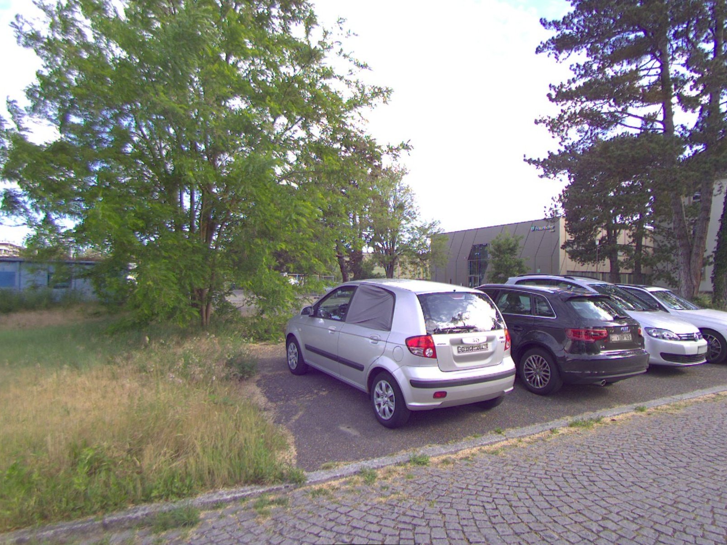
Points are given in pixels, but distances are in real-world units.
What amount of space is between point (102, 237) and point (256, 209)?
2.35m

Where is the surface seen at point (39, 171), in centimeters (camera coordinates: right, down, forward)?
(-550, -164, 765)

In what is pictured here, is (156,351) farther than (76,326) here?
No

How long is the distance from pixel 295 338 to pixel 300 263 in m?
1.69

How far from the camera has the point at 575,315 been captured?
580cm

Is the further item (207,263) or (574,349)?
(207,263)

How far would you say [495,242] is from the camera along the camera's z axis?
51.2 metres

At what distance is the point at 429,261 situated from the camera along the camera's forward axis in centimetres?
5067

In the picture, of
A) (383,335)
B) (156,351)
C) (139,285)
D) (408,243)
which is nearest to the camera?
(383,335)

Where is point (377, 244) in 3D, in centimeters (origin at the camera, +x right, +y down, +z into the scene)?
(157, -296, 4831)

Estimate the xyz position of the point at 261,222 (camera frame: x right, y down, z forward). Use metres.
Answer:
(-1.73, -0.81, 7.61)

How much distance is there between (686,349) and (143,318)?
9.55 meters

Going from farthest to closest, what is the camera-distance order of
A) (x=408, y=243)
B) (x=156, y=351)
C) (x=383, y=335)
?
(x=408, y=243) > (x=156, y=351) > (x=383, y=335)

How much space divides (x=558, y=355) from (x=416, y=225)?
1718 inches

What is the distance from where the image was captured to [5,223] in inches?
438

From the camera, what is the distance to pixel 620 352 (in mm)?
5928

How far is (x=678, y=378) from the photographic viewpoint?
7.29 meters

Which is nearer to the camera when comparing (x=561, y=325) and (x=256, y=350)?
(x=561, y=325)

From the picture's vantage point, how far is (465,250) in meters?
74.5

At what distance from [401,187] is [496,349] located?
41.6m

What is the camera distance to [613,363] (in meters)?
5.88

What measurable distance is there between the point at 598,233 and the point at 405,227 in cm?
1995

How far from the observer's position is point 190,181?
7.59 meters
